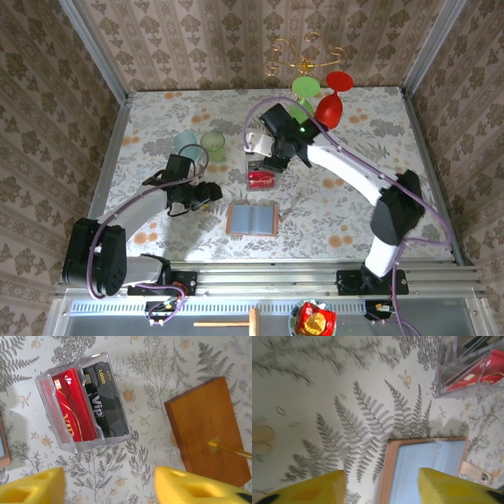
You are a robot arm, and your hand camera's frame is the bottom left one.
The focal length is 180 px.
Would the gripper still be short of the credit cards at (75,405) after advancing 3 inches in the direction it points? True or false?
True.

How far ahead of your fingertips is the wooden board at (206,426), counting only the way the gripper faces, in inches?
Roughly 7.4 inches.

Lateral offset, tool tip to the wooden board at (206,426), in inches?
Probably 6.6 inches to the right.

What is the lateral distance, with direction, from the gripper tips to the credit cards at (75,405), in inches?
I'd say 1.5 inches to the left.

